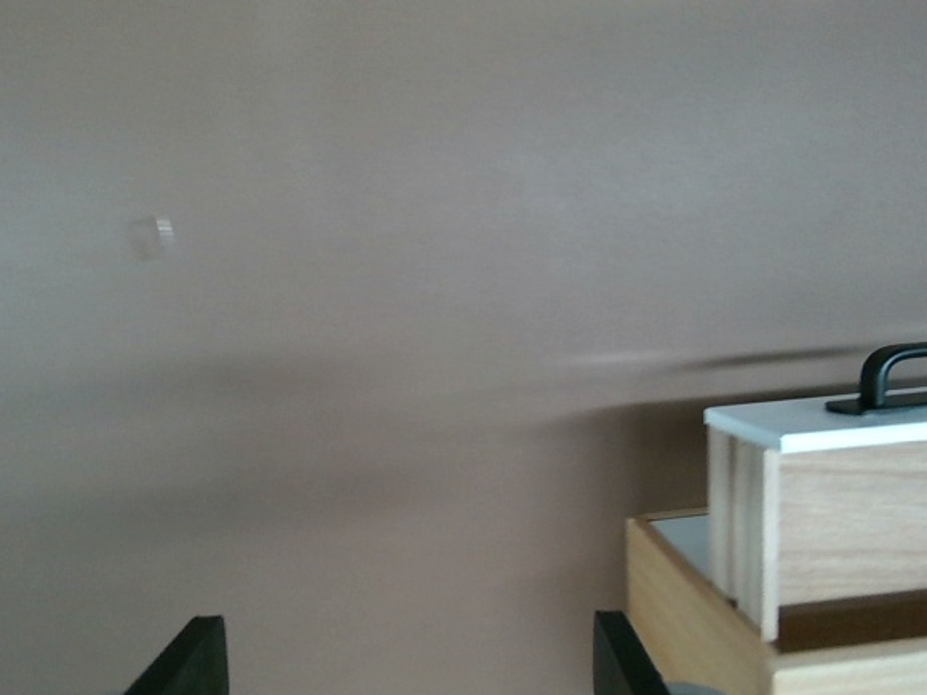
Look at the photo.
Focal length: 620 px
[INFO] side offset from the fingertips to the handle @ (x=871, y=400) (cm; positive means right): 25
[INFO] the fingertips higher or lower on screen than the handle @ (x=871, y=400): lower
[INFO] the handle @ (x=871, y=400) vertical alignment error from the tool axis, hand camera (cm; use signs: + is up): 4
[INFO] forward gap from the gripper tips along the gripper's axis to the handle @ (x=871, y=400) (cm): 19
